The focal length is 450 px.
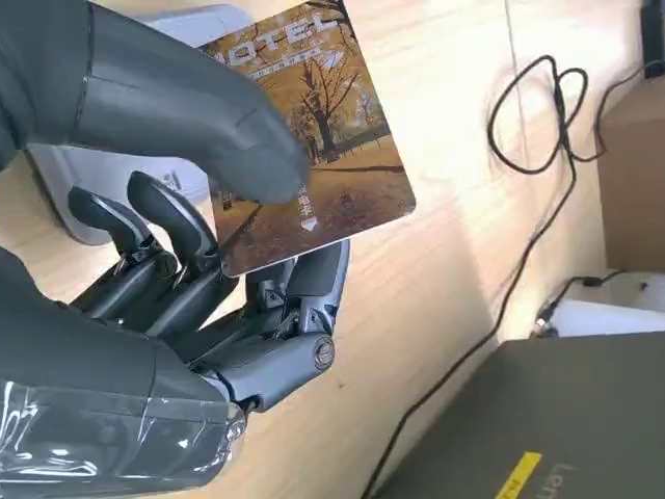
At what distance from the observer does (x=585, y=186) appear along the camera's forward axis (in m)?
0.629

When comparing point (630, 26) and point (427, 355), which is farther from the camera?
point (630, 26)

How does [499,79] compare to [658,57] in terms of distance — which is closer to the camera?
[499,79]

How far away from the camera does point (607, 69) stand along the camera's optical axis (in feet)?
2.109

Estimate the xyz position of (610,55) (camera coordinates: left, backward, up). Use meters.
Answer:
(-0.382, -0.646, 0.268)

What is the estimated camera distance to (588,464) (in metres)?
0.287

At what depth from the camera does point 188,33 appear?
22.7cm

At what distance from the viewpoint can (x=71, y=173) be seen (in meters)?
0.187

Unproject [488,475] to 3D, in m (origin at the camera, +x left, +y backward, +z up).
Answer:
(-0.109, -0.319, -0.158)

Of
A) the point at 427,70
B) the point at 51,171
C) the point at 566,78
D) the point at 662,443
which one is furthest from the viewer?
the point at 566,78

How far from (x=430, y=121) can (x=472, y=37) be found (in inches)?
4.02

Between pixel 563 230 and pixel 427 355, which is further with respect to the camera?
pixel 563 230

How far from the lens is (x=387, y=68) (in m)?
0.355

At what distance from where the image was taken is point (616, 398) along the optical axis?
12.82 inches

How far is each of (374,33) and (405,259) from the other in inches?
7.09

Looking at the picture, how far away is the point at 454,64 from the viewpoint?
16.28 inches

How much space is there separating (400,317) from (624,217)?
46.0 centimetres

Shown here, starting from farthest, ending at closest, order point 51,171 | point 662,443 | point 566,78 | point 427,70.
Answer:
point 566,78
point 427,70
point 662,443
point 51,171

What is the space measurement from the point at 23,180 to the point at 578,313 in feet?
1.831

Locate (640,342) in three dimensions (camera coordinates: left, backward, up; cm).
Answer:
(-23.9, -36.4, -7.2)

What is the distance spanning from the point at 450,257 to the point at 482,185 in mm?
86

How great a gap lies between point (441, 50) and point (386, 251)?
184 mm

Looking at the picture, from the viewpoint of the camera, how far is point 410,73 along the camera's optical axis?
374 millimetres
